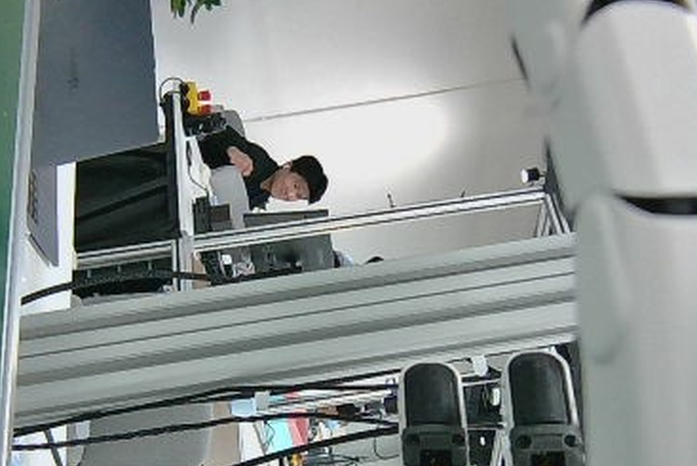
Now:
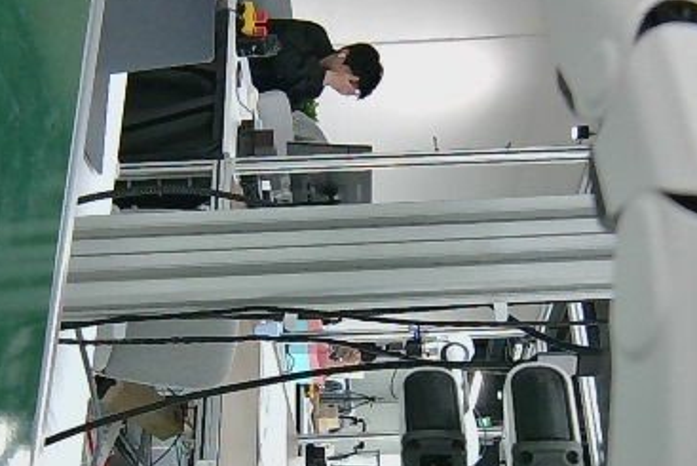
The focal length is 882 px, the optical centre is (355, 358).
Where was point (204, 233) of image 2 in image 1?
[167, 316]
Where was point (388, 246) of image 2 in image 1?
[355, 310]
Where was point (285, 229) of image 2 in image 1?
[250, 303]
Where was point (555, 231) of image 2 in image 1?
[524, 276]
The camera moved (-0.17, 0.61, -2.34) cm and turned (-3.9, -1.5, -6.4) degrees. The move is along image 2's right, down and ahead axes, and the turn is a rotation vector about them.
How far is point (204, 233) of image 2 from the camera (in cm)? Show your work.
Same point in image 1: (167, 316)
Lens distortion: small
Without the rotation = (167, 316) rotated by (3.9, 1.5, 6.4) degrees = (199, 237)
Shift in x = 199 − 204 = -5 px, too small to triangulate
Estimated depth ≈ 54.5 cm
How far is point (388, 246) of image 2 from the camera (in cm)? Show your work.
Same point in image 1: (355, 310)
Lens distortion: small
Without the rotation = (355, 310) rotated by (3.9, 1.5, 6.4) degrees = (387, 251)
Shift in y = 251 − 246 = 5 px, too small to triangulate
Estimated depth ≈ 53.5 cm
